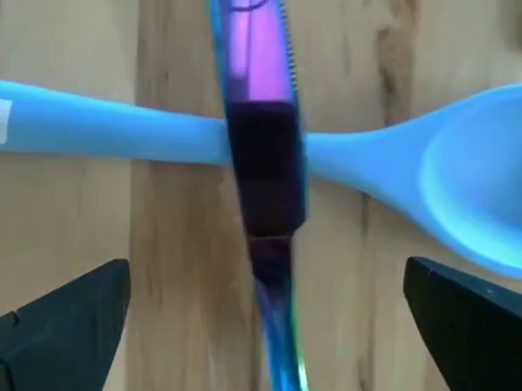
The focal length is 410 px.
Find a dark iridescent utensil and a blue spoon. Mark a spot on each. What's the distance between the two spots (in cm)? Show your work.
Dark iridescent utensil: at (249, 17), depth ≈ 10.2 cm
Blue spoon: at (500, 168), depth ≈ 11.6 cm
Offset across the image ≈ 8.2 cm
Depth offset = 11.6 − 10.2 = 1.4 cm
Total distance = √(offset across the image² + depth offset²) = √(8.2² + 1.4²) = 8.3 cm
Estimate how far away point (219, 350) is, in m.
0.130
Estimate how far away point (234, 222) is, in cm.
12.8
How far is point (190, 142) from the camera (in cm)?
11.4
